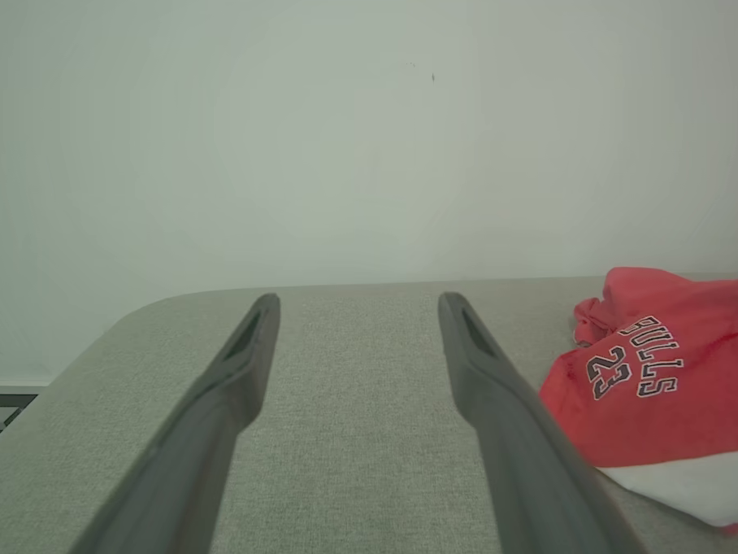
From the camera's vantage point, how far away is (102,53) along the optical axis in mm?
542

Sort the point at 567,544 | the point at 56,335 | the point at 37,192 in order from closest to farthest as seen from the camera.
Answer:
the point at 567,544, the point at 37,192, the point at 56,335

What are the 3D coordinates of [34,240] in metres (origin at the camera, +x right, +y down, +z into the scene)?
(-0.574, -0.064, 0.642)

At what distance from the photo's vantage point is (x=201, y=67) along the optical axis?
555mm

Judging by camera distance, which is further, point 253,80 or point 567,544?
point 253,80

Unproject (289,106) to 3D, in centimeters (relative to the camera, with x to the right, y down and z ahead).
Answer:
(-11.6, -24.7, 57.7)

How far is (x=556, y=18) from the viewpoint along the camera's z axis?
544 mm

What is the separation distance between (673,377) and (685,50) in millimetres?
550

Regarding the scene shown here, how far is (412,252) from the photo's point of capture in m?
0.67

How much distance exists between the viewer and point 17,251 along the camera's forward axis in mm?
648

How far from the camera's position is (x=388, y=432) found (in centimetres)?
27.7

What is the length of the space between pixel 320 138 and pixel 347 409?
431 millimetres

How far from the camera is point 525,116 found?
0.59 meters

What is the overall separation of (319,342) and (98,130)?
0.50 metres

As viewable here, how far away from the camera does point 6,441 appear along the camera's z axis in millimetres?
296

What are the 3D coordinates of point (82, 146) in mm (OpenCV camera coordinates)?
(-441, -202, 587)

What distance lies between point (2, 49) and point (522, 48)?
74.0cm

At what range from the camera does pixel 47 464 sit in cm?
27.0

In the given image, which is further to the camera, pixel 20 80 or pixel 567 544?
pixel 20 80

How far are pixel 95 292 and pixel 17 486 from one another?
50.3 centimetres

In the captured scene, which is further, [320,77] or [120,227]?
[120,227]

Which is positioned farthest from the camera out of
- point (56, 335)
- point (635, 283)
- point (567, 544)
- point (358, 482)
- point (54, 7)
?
point (56, 335)

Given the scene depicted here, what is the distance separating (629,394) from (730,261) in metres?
0.63
